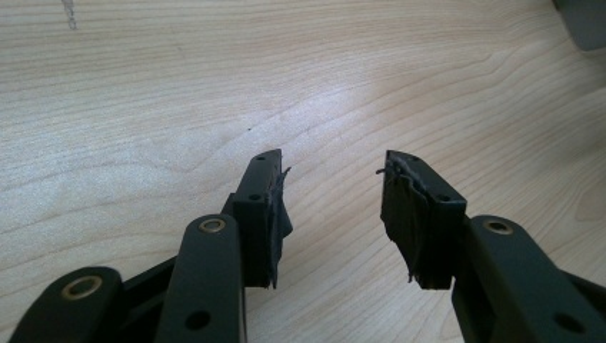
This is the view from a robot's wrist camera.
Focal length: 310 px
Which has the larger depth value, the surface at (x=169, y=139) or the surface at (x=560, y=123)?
surface at (x=560, y=123)
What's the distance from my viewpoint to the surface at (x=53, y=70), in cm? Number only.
11.1
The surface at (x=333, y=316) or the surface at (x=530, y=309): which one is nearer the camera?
surface at (x=530, y=309)
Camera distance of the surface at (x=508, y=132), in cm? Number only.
20.6
